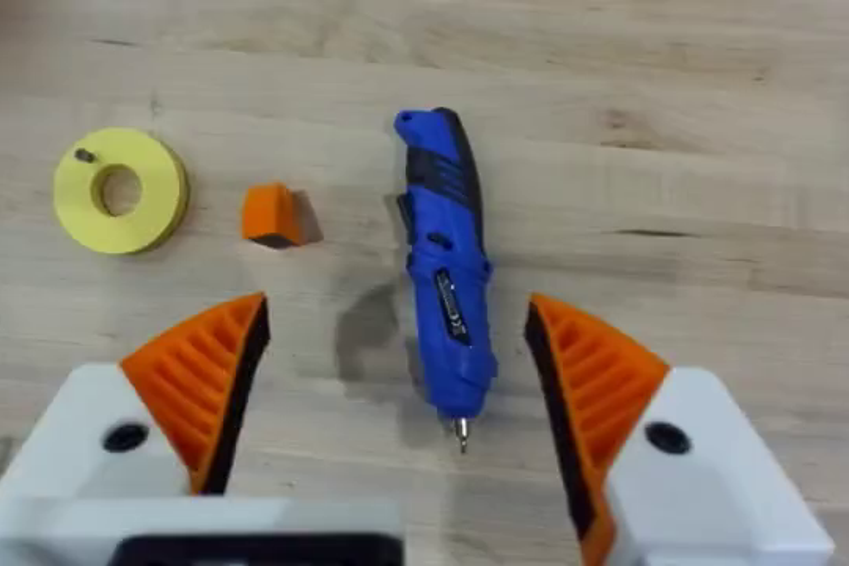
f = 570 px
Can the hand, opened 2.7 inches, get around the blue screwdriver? Yes
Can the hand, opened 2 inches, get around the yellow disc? No
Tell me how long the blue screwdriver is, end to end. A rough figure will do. 8 inches
